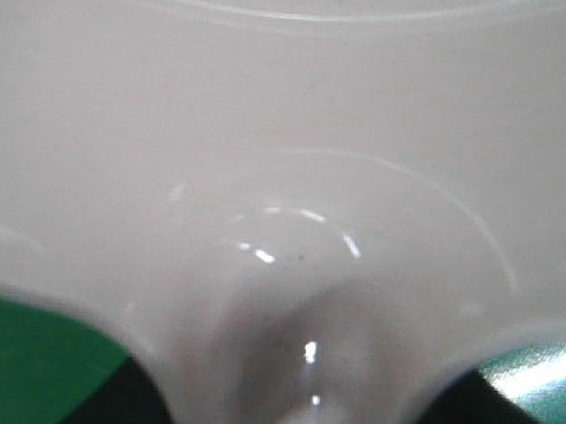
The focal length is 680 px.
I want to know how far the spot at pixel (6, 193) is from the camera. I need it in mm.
~112 millimetres
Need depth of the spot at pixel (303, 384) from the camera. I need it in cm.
~9.3 centimetres
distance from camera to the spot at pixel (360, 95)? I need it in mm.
~117 millimetres
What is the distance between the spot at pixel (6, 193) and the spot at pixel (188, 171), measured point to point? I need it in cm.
~2.9 centimetres
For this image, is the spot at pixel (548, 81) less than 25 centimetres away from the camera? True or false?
true
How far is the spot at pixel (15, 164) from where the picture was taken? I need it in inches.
~4.4 inches
